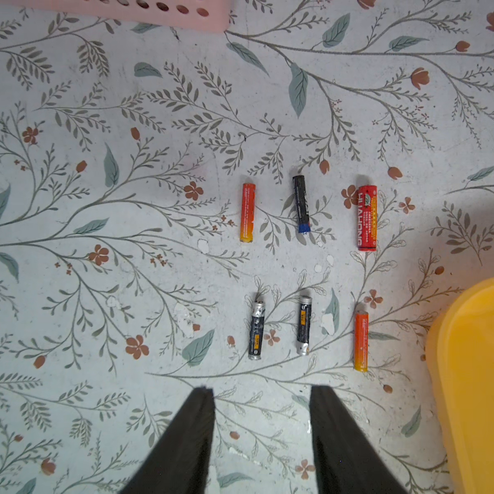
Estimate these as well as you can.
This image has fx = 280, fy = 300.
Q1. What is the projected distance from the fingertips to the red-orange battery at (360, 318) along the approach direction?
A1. 11 cm

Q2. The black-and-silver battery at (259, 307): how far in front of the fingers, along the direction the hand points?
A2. 11 cm

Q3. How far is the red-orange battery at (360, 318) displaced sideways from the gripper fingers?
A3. right: 7 cm

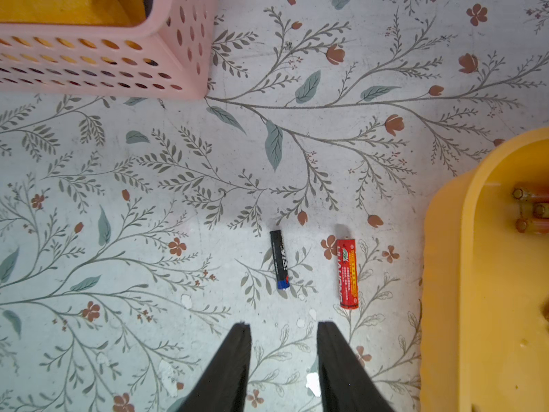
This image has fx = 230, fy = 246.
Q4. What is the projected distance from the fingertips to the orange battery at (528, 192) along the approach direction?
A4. 9 cm

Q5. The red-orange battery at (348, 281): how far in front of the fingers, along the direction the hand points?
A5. 7 cm

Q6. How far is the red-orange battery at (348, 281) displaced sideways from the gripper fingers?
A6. right: 4 cm

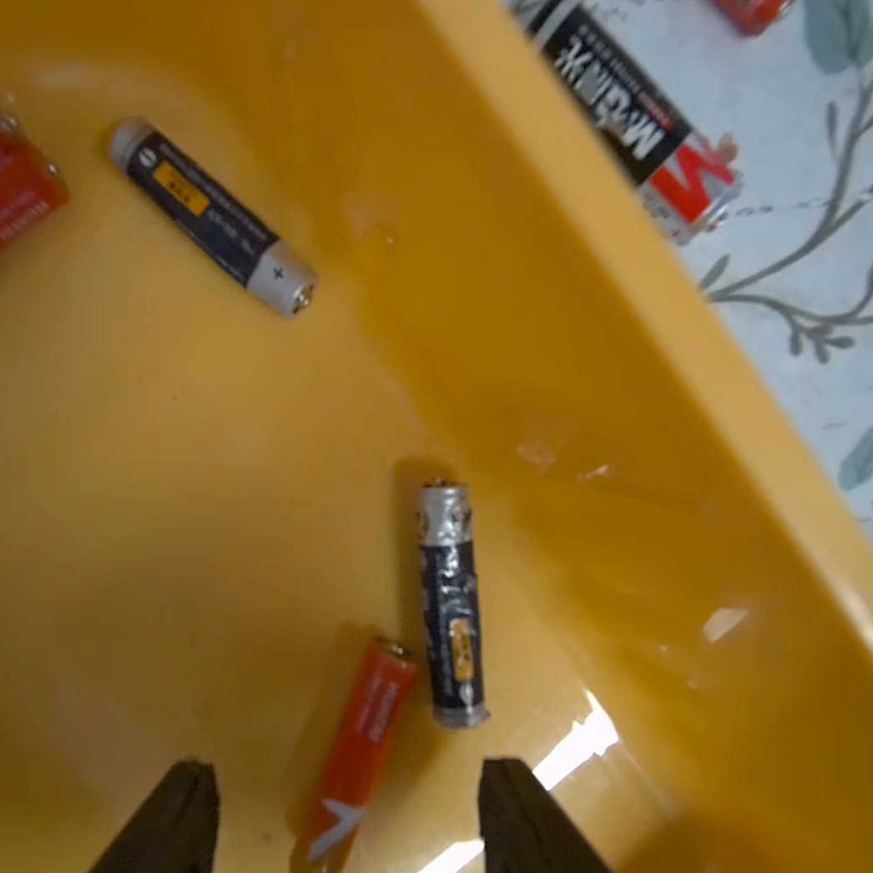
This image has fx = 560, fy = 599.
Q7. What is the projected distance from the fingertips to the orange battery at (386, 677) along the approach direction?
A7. 1 cm

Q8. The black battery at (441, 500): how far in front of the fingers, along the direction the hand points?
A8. 2 cm

